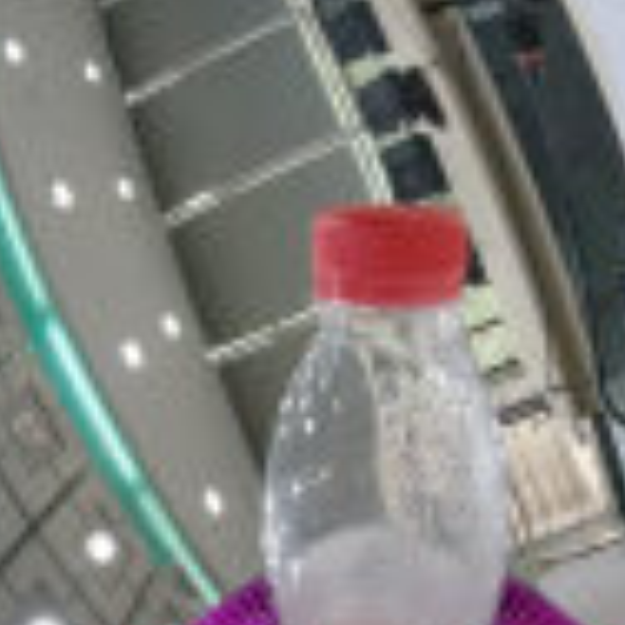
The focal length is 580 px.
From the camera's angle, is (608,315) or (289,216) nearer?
(608,315)

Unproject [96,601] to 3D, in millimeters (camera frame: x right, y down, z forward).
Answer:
(-1142, 1423, 2533)

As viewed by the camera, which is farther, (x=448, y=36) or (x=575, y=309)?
(x=575, y=309)

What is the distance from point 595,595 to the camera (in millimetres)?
308

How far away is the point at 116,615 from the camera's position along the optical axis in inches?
103.35

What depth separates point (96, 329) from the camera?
3638 mm

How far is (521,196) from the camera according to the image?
144.3cm

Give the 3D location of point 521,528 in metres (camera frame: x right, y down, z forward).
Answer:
(1.923, 2.017, 4.910)

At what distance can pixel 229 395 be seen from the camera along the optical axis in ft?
17.791

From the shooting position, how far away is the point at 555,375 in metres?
1.518

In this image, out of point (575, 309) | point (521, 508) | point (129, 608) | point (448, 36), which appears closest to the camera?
point (448, 36)

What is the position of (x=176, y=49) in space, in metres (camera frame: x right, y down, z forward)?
(-1.443, -2.656, 5.364)

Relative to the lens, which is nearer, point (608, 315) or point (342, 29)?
point (608, 315)

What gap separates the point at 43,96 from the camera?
3.871 m

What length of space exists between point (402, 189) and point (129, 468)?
9.539ft

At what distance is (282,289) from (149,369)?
5.159ft

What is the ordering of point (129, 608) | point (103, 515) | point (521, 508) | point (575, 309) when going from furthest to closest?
point (521, 508) > point (103, 515) > point (129, 608) > point (575, 309)

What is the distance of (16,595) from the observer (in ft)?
6.768

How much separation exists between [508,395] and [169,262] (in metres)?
3.283

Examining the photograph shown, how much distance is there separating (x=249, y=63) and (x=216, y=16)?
2.274 feet

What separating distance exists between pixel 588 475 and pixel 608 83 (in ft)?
17.193

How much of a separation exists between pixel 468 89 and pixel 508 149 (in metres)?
0.190

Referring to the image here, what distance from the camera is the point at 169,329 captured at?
4721 mm
